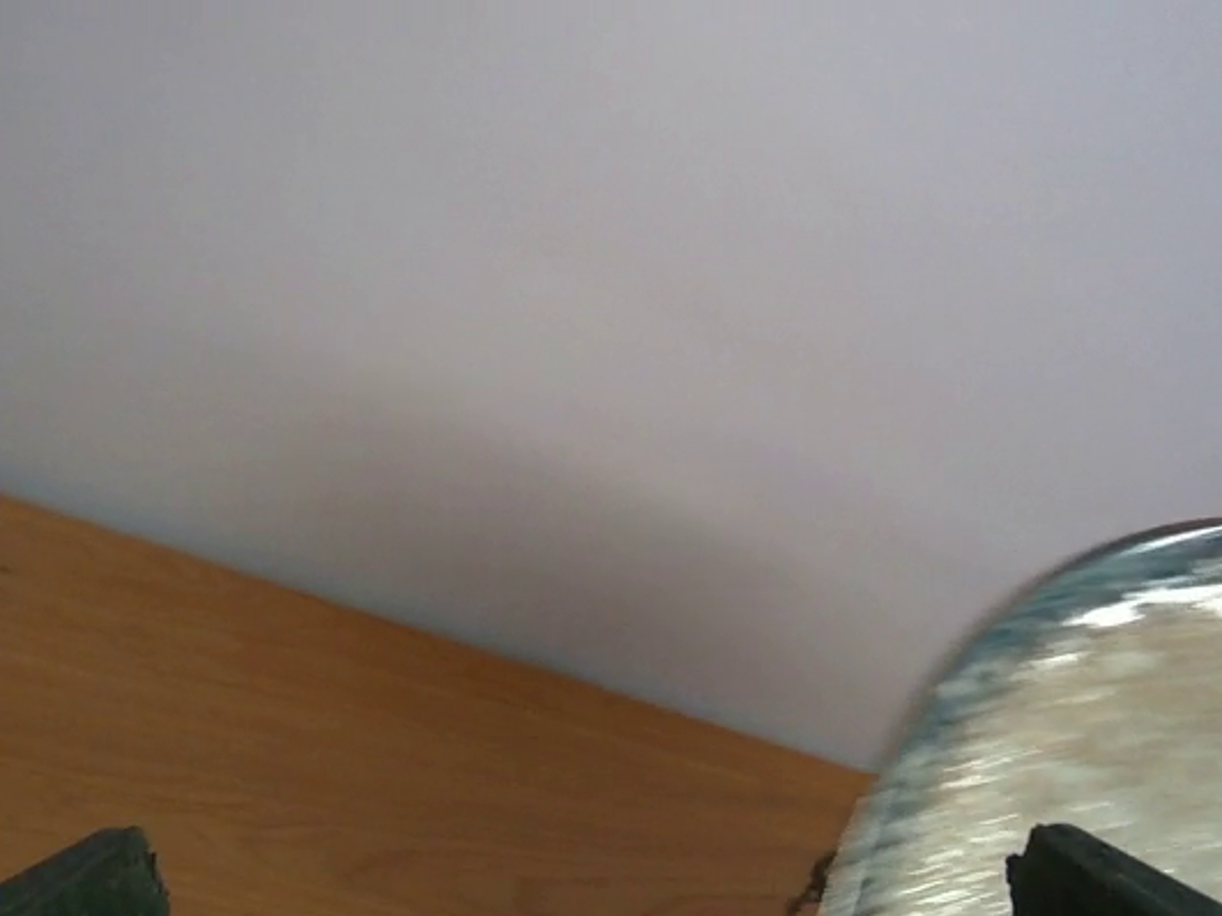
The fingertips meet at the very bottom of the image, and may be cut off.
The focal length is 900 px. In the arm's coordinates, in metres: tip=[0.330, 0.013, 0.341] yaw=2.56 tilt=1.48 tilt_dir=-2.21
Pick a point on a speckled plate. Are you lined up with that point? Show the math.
Speckled plate: at (1131, 703)
Going straight down, the gripper lands: below the image
Error right in the image ≈ 0.149 m
Error up in the image ≈ 0.106 m
Image right, in the arm's axes = (cos(yaw), sin(yaw)) = (cos(2.56), sin(2.56)) = (-0.836, 0.549)
Image up, in the arm's axes = (-sin(yaw), cos(yaw)) = (-0.549, -0.836)
Move = error right × image right + error up × image up = 0.149 × (-0.836, 0.549) + 0.106 × (-0.549, -0.836) = (-0.183, -0.007) m
Goal = tip + move = (0.330, 0.013) + (-0.183, -0.007) = (0.147, 0.006) m
Distance to move = √((-0.183)² + (-0.007)²) = 0.183 m
Lined up (within 0.02 m)? 0.183 ≥ 0.02, so no
